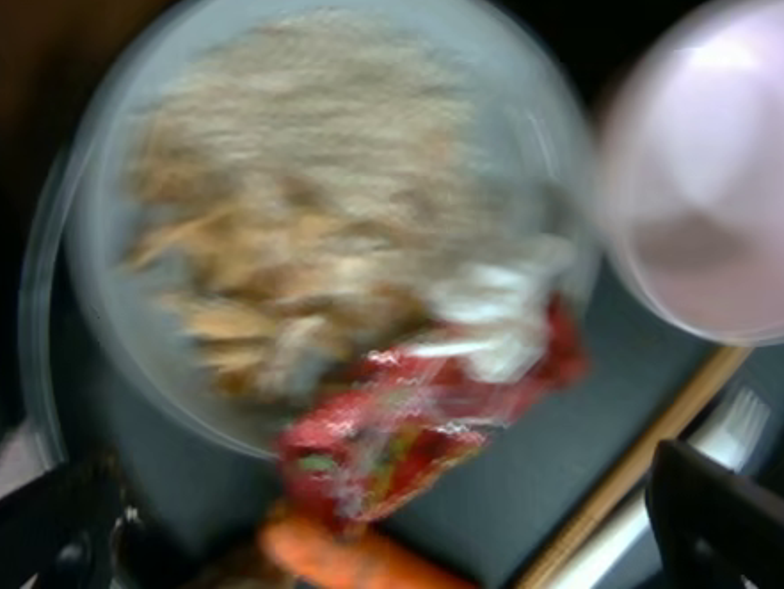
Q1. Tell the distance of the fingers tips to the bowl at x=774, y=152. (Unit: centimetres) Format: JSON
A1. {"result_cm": 23.5}

